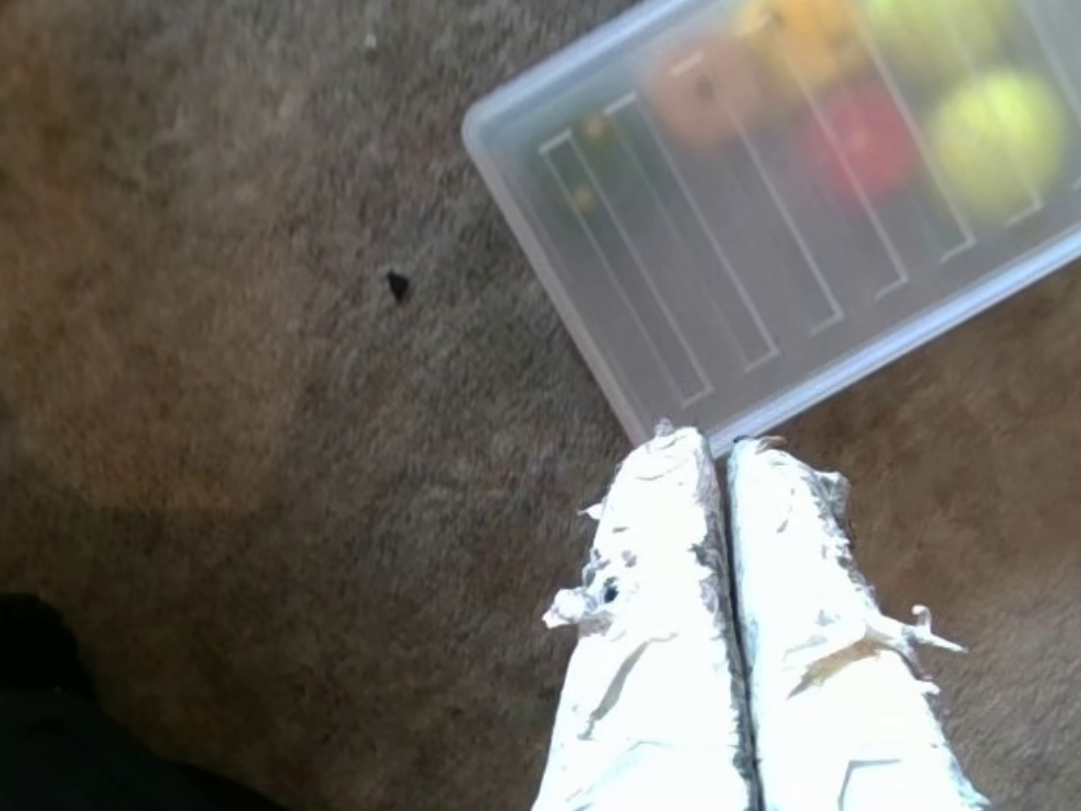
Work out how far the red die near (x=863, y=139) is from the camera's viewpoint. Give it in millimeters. About 453 mm
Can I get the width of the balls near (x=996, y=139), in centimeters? About 5.8 cm
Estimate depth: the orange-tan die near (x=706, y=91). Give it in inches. About 17.8 in
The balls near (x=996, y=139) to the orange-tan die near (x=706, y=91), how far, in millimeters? About 132 mm
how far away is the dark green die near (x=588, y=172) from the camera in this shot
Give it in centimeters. About 45.0 cm
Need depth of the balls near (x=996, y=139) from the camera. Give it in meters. About 0.449 m
